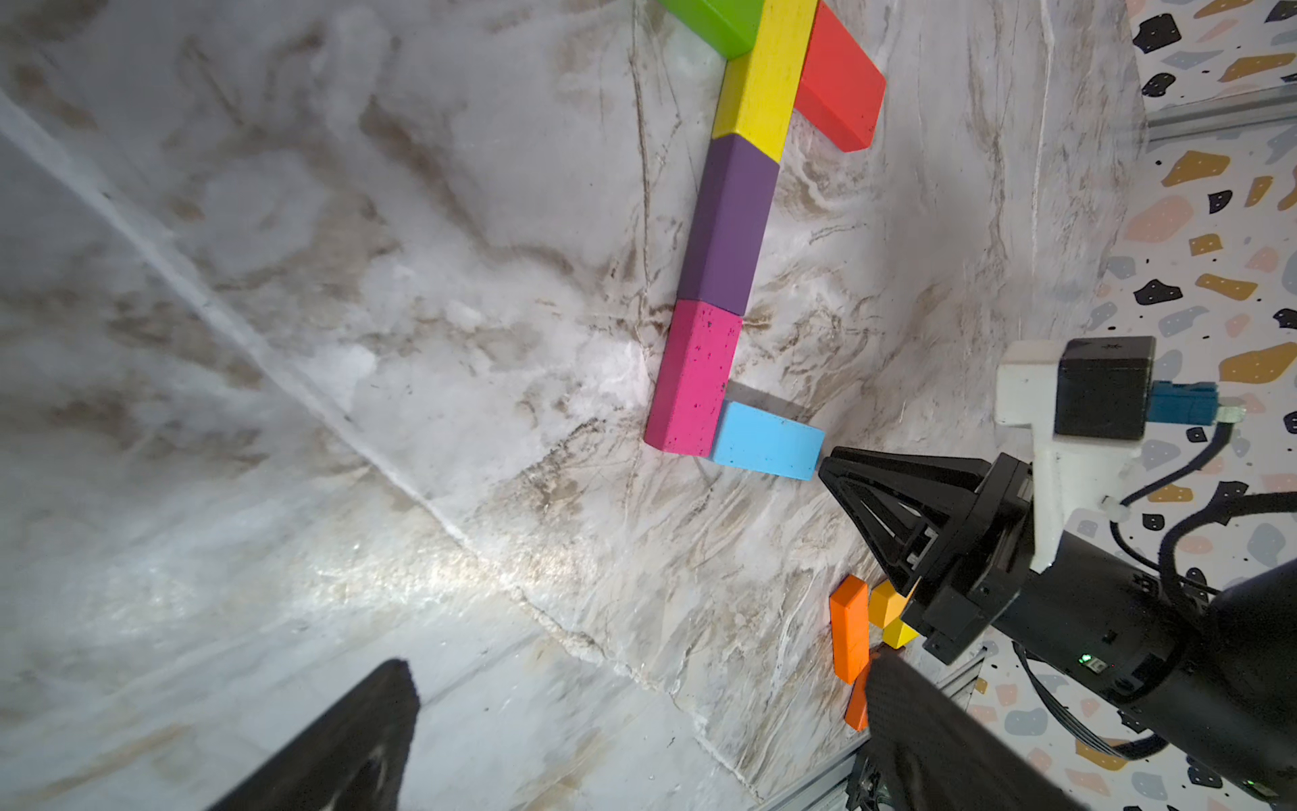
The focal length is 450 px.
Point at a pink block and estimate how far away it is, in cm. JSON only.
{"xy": [691, 378], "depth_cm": 19.1}
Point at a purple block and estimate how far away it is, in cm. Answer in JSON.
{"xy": [740, 173], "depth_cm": 18.2}
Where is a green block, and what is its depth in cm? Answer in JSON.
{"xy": [736, 38], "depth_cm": 16.8}
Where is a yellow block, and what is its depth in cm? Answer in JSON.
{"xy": [758, 91], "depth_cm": 17.7}
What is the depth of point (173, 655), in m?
0.122
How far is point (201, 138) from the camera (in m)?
0.103
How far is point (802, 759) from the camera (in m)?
0.386
